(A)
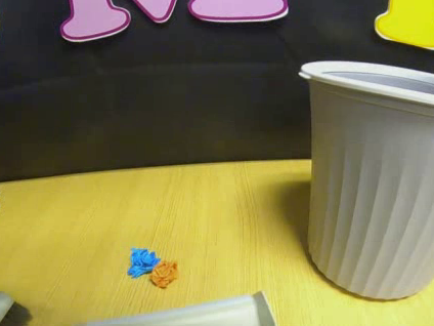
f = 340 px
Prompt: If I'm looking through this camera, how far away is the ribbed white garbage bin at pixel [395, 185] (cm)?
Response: 25.6 cm

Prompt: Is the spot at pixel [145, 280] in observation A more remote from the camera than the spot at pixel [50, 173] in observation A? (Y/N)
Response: N

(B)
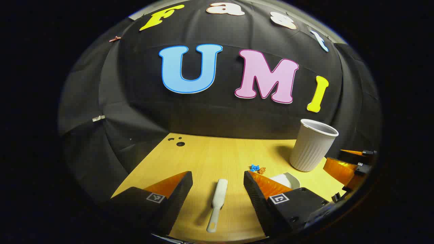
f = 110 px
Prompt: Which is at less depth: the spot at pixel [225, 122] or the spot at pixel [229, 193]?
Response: The spot at pixel [229, 193]

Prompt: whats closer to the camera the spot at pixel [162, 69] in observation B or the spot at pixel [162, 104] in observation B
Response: The spot at pixel [162, 69] in observation B

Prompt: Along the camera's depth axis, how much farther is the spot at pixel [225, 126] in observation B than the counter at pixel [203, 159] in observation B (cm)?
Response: 15.4 cm

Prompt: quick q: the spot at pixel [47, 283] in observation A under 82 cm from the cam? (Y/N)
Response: Y

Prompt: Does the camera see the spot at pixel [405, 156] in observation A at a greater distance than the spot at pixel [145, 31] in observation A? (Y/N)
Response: N

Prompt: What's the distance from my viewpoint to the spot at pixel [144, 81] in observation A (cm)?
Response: 55.8 cm

